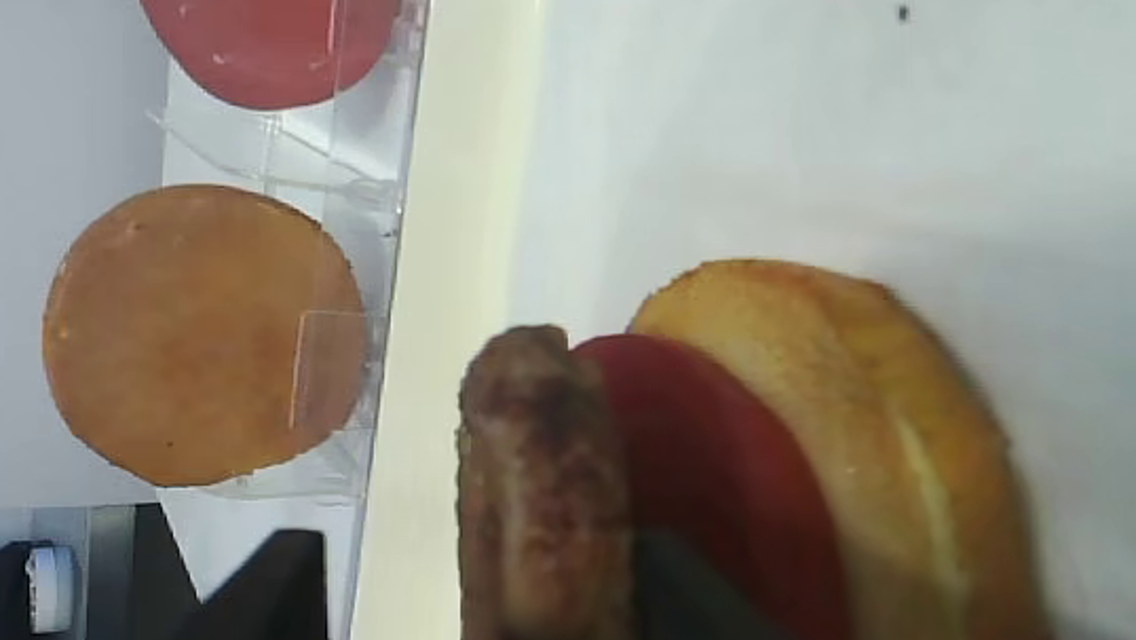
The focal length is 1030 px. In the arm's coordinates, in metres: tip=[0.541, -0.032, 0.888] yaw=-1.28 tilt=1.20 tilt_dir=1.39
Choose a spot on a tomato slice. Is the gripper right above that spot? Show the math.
Tomato slice: at (708, 484)
Where the gripper would land: (733, 567)
Error right in the picture ≈ -0.003 m
Error up in the picture ≈ 0.010 m
Picture right, in the arm's axes = (cos(yaw), sin(yaw)) = (cos(-1.28), sin(-1.28)) = (0.287, -0.958)
Picture up, in the arm's axes = (-sin(yaw), cos(yaw)) = (0.958, 0.287)
Move = error right * picture right + error up * picture up = -0.003 * (0.287, -0.958) + 0.010 * (0.958, 0.287) = (0.009, 0.006) m
New position = tip + move = (0.541, -0.032) + (0.009, 0.006) = (0.550, -0.026) m
Length of the move = sqrt(0.009^2 + 0.006^2) = 0.011 m
Lined up (within 0.02 m)? 0.011 < 0.02, so yes
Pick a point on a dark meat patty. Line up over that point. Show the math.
Dark meat patty: at (539, 594)
Where the gripper would land: (733, 567)
Error right in the picture ≈ 0.016 m, after correcting for the viewing angle (in raw pixels, the point is left of the landing spot)
Error up in the picture ≈ 0.000 m
Picture right, in the arm's axes = (cos(yaw), sin(yaw)) = (cos(-1.28), sin(-1.28)) = (0.287, -0.958)
Picture up, in the arm's axes = (-sin(yaw), cos(yaw)) = (0.958, 0.287)
Move = error right * picture right + error up * picture up = 0.016 * (0.287, -0.958) + 0.000 * (0.958, 0.287) = (0.005, -0.015) m
New position = tip + move = (0.541, -0.032) + (0.005, -0.015) = (0.546, -0.047) m
Length of the move = sqrt(0.005^2 + (-0.015)^2) = 0.016 m
Lined up to begin with (within 0.02 m)? 0.016 < 0.02, so yes
